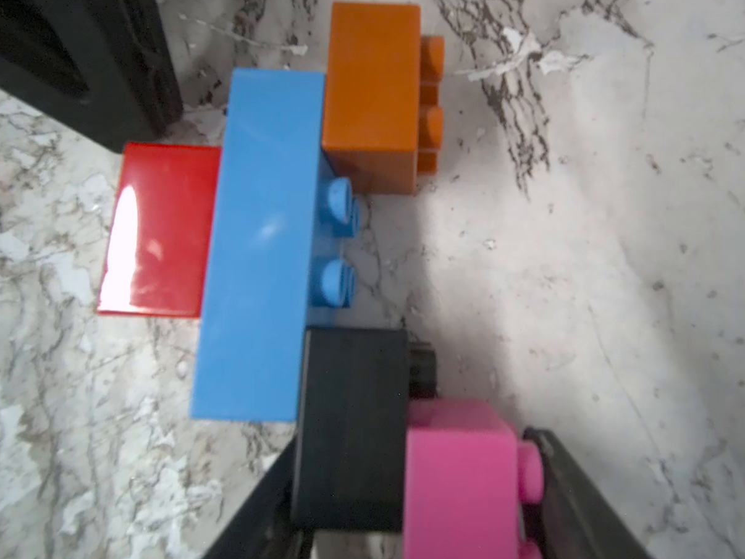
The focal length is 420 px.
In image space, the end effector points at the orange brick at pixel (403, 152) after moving up.
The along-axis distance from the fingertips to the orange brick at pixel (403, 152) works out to 18 mm.
